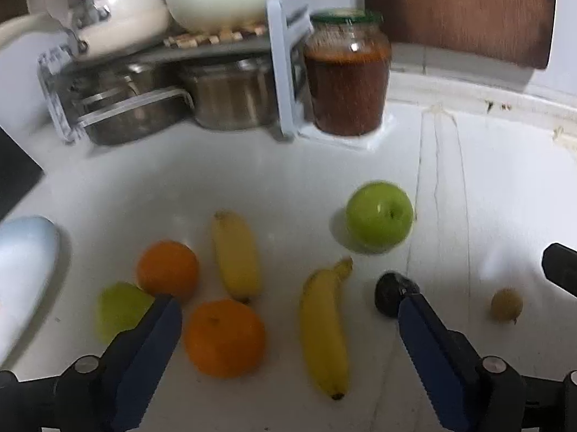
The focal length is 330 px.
Operator: Edge to edge, how wide is the large green apple at (379, 214)?
Robot: 4.9 cm.
Operator: I need the actual distance from the smooth curved banana at (322, 336) to the plate at (11, 260), not the on-screen one.
Robot: 32.8 cm.
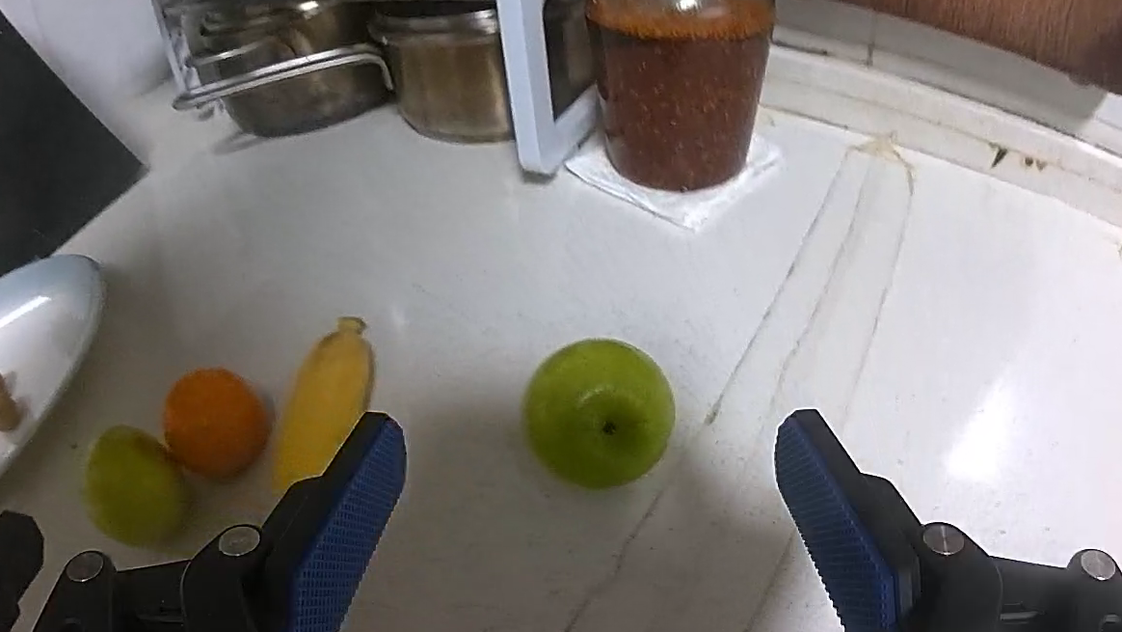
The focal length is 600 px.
Operator: Edge to edge, how wide is the green apple at (599, 410)?
Robot: 4.8 cm.
Operator: I need the actual distance from the orange at (213, 414) to the green apple at (599, 410), not the on-screen one.
Robot: 15.1 cm.
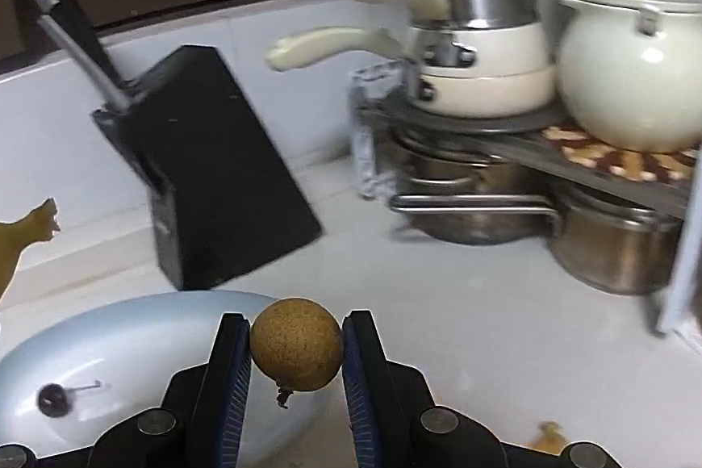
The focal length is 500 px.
Operator: Edge to edge, how wide is the small round brown fruit at (294, 334)?
Robot: 2.1 cm.
Operator: I need the actual distance from the black knife block at (227, 203) to the small round brown fruit at (294, 334), not the on-screen one.
Robot: 36.7 cm.
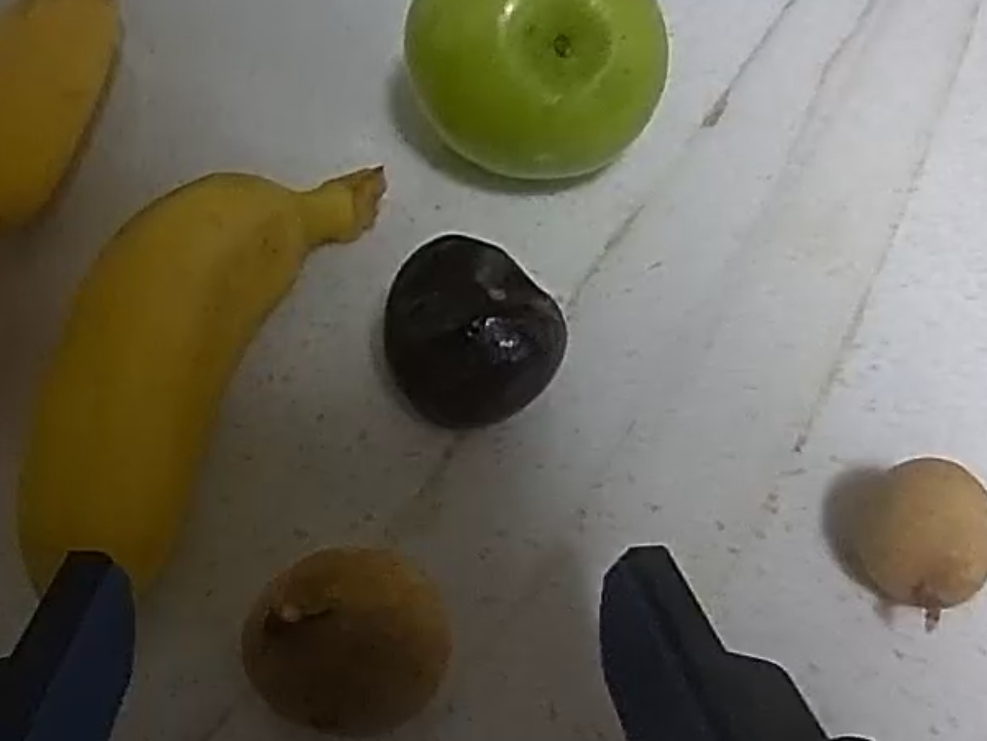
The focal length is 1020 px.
Operator: I need the actual distance from the small round brown fruit at (345, 644) to the banana at (181, 288), not the on-screen one.
Robot: 6.4 cm.
